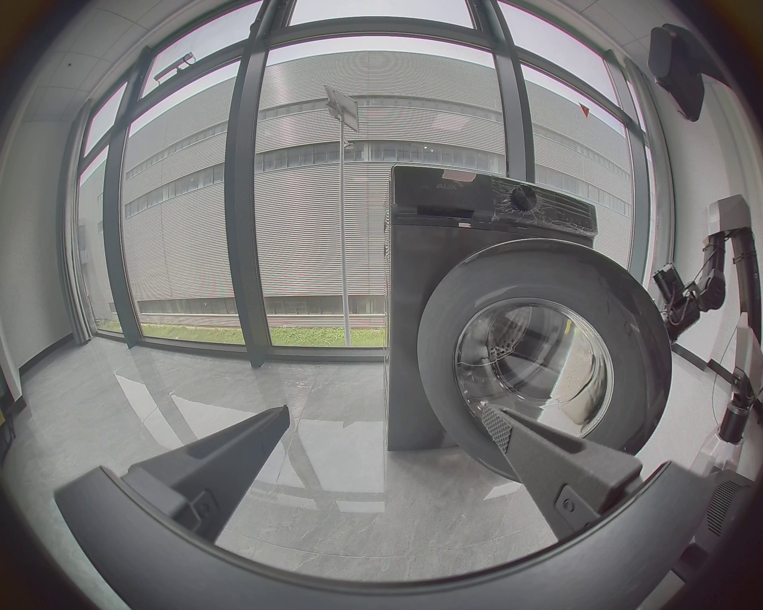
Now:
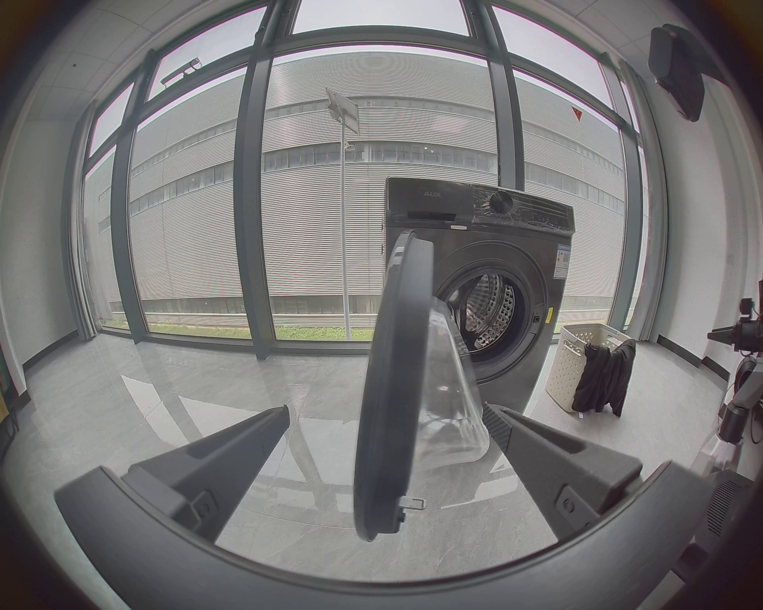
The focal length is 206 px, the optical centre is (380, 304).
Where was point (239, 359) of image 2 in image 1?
[234, 366]
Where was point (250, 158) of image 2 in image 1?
[242, 155]
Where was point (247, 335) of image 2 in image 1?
[242, 341]
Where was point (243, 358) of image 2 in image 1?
[238, 365]
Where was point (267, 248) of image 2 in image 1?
[267, 248]
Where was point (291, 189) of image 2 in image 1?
[287, 186]
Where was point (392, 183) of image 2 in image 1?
[399, 174]
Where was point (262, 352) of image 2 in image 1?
[257, 359]
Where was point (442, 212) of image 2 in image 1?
[457, 207]
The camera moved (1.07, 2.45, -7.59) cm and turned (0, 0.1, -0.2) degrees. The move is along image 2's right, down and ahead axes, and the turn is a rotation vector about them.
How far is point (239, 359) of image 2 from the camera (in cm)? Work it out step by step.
In image 1: (234, 366)
Lens distortion: too large to triangulate
Depth ≈ 114.2 cm
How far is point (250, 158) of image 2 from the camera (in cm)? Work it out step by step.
In image 1: (242, 155)
Lens distortion: too large to triangulate
Depth ≈ 85.3 cm
